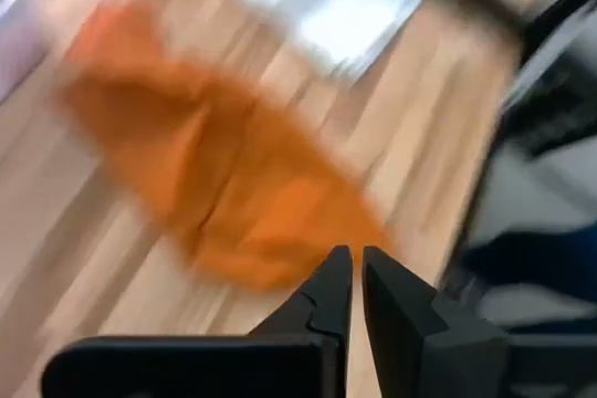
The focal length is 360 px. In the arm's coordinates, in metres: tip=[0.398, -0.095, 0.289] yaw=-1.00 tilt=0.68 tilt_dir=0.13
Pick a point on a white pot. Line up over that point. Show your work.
White pot: at (9, 34)
Going straight down, the gripper lands at: (253, 287)
Gap right in the image ≈ -0.237 m
Gap up in the image ≈ 0.226 m
Image right, in the arm's axes = (cos(yaw), sin(yaw)) = (cos(-1.00), sin(-1.00)) = (0.540, -0.841)
Image up, in the arm's axes = (-sin(yaw), cos(yaw)) = (0.841, 0.540)
Move = gap right × image right + gap up × image up = -0.237 × (0.540, -0.841) + 0.226 × (0.841, 0.540) = (0.062, 0.321) m
Target = tip + move = (0.398, -0.095) + (0.062, 0.321) = (0.460, 0.226) m
Distance to move = √(0.062² + 0.321²) = 0.327 m
Already lined up (within 0.02 m)? 0.327 ≥ 0.02, so no
